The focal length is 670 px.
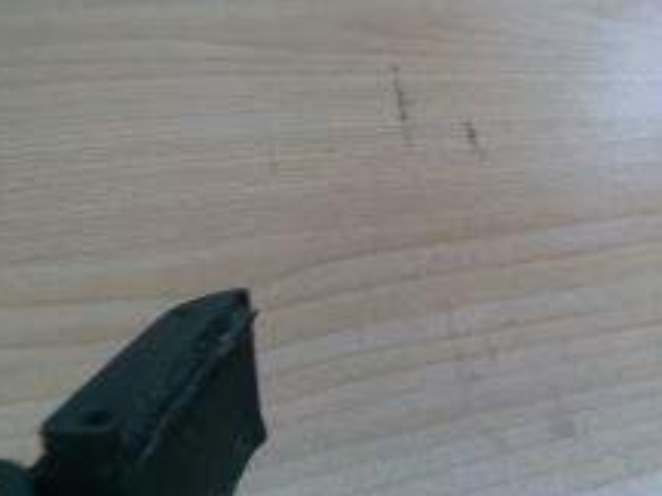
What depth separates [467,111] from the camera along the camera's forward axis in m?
0.221

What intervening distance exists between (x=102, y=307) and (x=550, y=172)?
133 millimetres

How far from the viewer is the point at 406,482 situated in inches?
5.71

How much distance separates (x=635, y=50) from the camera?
9.37 inches

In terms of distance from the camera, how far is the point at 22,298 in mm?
186

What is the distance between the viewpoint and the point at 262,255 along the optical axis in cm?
18.9

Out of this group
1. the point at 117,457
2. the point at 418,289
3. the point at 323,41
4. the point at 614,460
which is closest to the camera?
the point at 117,457

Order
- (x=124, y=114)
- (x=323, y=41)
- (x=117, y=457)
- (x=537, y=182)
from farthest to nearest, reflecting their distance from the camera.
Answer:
(x=323, y=41) > (x=124, y=114) > (x=537, y=182) > (x=117, y=457)

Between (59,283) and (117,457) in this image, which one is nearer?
(117,457)

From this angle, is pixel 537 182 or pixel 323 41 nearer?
pixel 537 182

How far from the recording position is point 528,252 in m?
0.183

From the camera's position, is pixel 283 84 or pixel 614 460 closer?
pixel 614 460

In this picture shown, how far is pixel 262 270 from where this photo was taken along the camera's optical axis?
0.609 feet

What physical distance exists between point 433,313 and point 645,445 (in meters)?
0.061

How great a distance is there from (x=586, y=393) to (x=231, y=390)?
102 mm

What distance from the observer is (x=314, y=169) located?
20.8cm

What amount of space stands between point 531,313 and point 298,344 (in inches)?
2.41

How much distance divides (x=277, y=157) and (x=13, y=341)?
0.288 feet

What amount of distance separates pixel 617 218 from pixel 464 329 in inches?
2.43

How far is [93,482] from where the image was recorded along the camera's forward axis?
2.61 inches

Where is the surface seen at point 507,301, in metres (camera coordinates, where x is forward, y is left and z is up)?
(0.173, -0.047, -0.014)

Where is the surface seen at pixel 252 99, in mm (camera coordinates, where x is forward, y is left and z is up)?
(231, 25, 49)

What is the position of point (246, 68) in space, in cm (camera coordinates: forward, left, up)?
(24.1, 2.8, 6.2)
